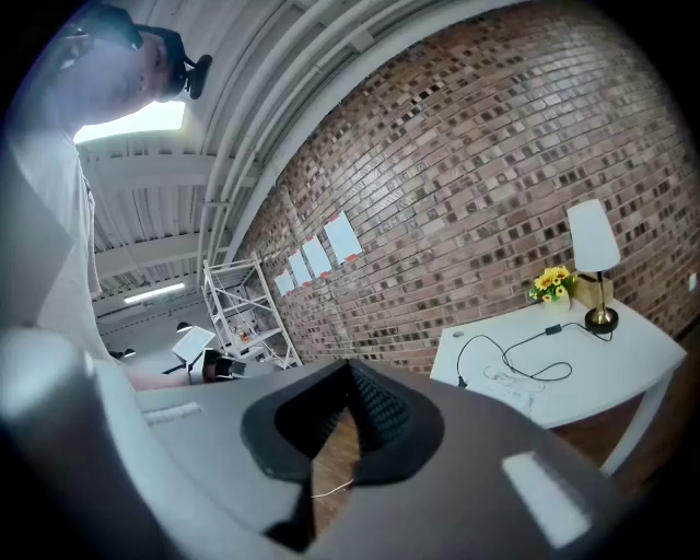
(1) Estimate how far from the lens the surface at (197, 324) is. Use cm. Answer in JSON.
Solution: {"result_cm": 392.3}
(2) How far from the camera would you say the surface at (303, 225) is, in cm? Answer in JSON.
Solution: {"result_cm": 130.4}
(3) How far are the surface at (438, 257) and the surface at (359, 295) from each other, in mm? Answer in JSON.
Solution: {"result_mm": 566}
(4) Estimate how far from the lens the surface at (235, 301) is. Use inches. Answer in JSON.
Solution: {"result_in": 80.6}
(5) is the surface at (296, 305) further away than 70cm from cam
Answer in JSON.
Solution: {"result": true}
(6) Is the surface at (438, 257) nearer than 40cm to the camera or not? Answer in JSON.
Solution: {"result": false}
